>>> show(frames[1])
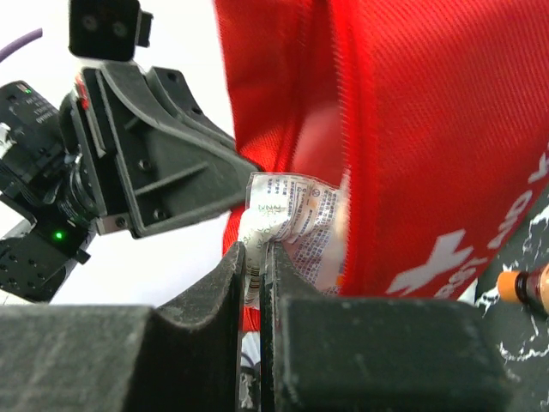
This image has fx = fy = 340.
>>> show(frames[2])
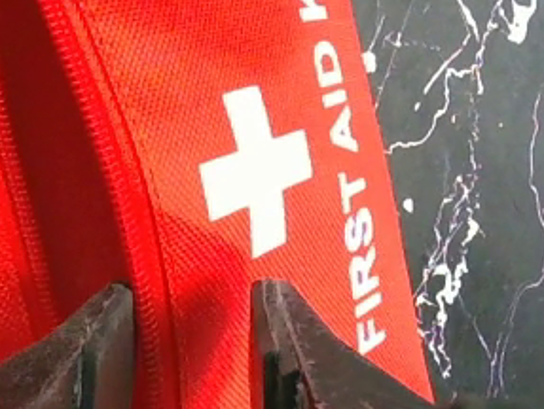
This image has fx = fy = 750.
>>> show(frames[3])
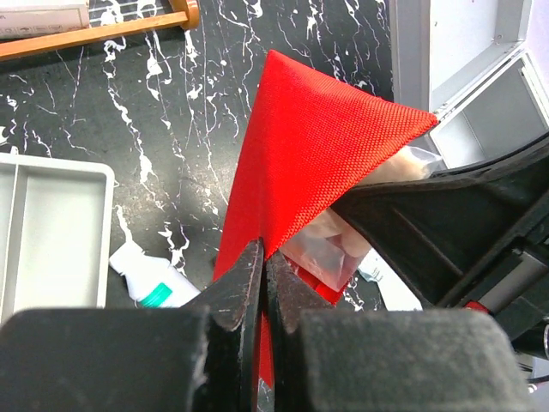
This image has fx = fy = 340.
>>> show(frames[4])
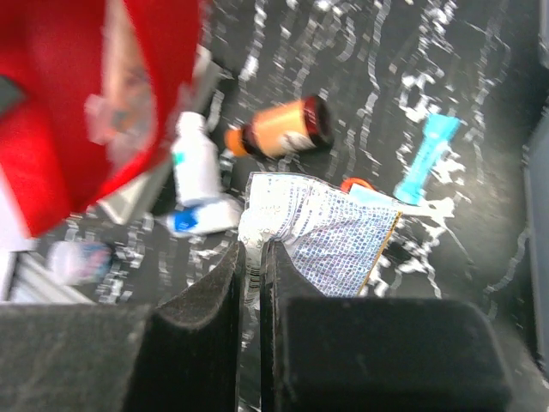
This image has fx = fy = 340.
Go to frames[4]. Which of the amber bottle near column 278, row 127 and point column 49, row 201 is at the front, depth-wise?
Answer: point column 49, row 201
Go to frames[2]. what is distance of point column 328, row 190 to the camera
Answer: 6.9 in
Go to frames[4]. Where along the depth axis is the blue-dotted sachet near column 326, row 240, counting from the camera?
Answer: 5.7 in
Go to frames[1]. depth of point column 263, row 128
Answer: 5.5 in
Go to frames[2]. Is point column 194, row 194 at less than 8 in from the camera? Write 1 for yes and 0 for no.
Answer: 1
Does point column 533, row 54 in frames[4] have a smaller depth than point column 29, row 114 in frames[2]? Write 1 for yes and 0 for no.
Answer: 0
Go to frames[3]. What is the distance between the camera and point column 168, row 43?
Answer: 14.3 in
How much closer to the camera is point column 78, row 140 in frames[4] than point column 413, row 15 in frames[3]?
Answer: 3.6 in
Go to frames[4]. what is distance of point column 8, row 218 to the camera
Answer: 22.3 in
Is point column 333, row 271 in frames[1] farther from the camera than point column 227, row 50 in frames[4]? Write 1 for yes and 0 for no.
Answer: 0
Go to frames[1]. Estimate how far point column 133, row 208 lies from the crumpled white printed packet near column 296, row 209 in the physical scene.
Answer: 4.0 in
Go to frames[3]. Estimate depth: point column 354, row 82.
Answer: 18.5 in
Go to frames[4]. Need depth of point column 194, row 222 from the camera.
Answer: 14.1 in
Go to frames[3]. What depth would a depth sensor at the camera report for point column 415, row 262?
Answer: 6.6 in
